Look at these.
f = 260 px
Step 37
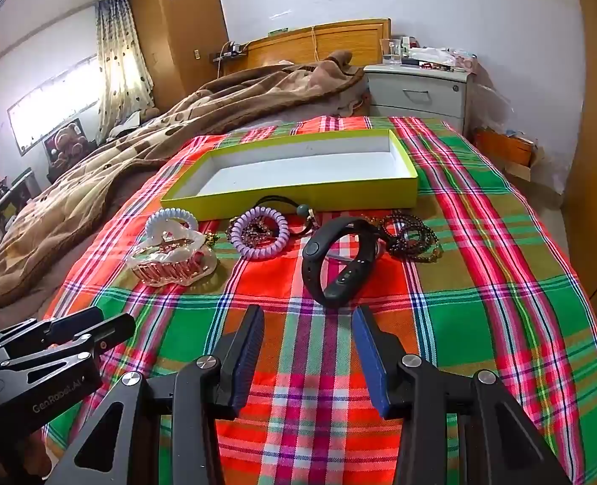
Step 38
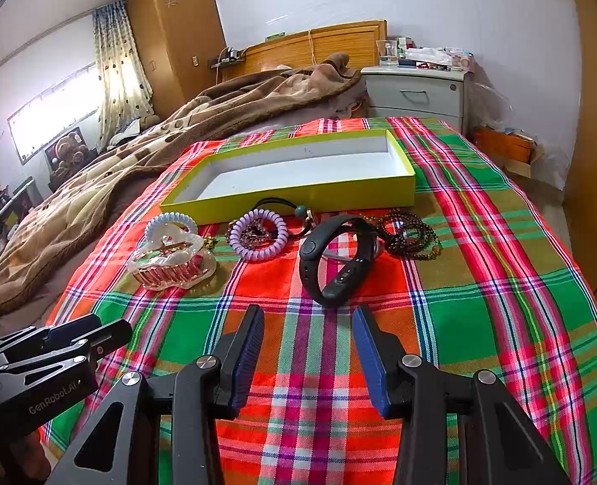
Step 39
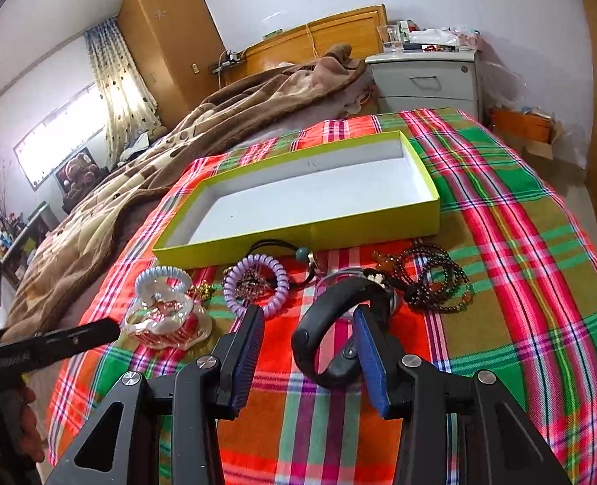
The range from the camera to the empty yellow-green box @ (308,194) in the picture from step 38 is 244 millimeters.
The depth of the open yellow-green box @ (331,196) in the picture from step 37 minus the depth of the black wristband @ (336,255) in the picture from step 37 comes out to 33 millimeters.
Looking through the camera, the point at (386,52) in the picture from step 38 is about 769 millimeters away.
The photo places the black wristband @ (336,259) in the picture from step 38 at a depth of 205 millimeters.
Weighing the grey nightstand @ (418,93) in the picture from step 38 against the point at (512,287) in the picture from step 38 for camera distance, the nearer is the point at (512,287) in the picture from step 38.
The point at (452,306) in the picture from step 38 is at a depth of 146 millimeters.
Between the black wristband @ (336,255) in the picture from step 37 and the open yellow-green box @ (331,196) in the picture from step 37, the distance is 63 millimeters.
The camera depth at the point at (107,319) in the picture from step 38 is 194 millimeters.
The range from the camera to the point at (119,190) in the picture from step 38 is 511 millimeters.
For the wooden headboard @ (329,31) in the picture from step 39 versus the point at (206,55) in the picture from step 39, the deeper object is the point at (206,55) in the picture from step 39.
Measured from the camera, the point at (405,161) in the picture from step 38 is 249 millimeters away.
